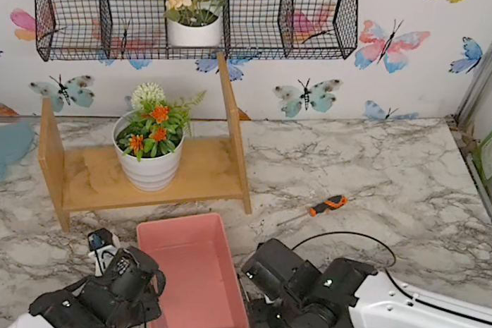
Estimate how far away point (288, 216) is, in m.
1.07
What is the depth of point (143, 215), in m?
1.06
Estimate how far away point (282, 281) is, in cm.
65.9
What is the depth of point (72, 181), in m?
1.03
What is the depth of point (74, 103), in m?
1.24
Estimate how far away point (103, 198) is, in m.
1.01
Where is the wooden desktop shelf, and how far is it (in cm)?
(84, 177), 103.5 cm
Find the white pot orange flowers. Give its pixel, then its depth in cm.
(149, 137), 90.1 cm
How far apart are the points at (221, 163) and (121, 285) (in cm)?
47.2
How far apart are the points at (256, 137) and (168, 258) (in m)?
0.37
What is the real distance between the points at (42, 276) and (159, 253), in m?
0.22
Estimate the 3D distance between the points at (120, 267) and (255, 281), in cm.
17.4
